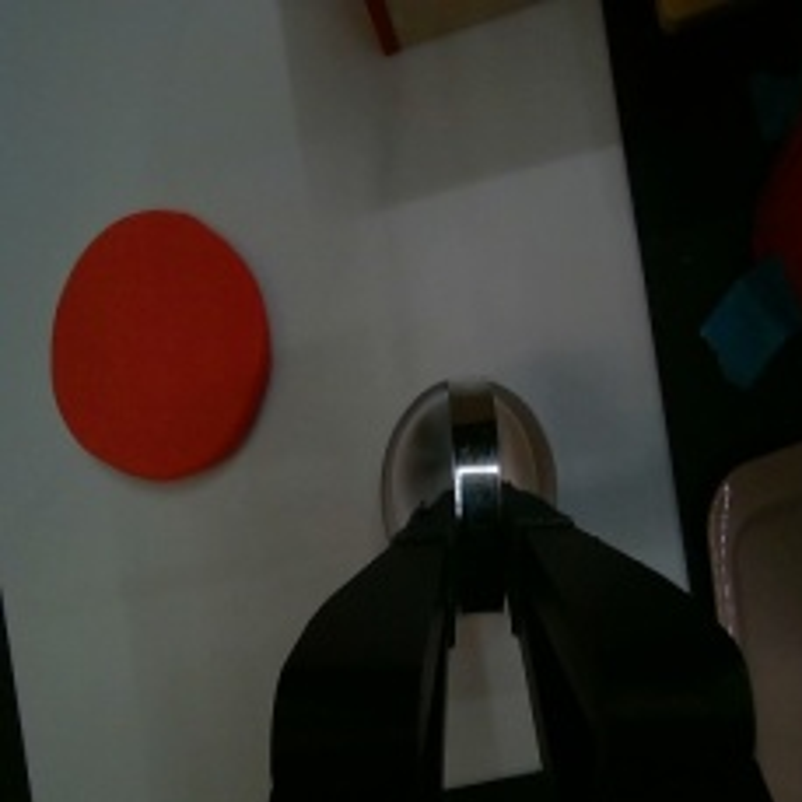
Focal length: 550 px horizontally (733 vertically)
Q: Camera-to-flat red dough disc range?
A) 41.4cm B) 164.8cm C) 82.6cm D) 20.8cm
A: D
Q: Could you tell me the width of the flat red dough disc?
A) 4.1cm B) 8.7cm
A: B
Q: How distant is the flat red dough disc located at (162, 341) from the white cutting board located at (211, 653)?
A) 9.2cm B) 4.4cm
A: A
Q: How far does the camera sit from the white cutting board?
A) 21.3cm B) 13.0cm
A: A
